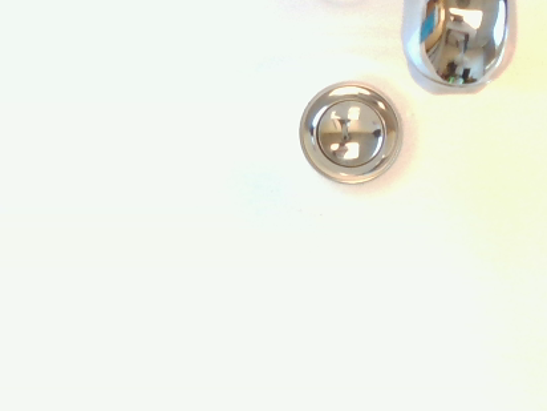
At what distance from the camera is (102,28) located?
0.40 m

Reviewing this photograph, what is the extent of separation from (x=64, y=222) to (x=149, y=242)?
43 millimetres

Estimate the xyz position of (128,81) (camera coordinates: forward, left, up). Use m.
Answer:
(0.396, 0.072, 0.062)

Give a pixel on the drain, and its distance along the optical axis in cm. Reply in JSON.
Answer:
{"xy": [351, 132], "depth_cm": 39.7}

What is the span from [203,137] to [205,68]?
35 mm

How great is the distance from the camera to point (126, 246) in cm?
39.2

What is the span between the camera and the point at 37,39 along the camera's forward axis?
1.292 feet

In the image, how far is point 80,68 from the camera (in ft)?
1.29

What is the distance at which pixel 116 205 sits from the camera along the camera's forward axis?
0.39m

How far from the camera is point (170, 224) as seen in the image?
0.39 metres

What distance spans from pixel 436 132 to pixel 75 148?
0.18 m

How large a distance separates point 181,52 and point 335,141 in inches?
3.48

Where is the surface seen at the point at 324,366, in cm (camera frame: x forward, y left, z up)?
(39.4, -2.4, -7.7)

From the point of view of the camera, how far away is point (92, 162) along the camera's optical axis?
0.39m

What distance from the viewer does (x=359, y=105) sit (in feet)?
1.31
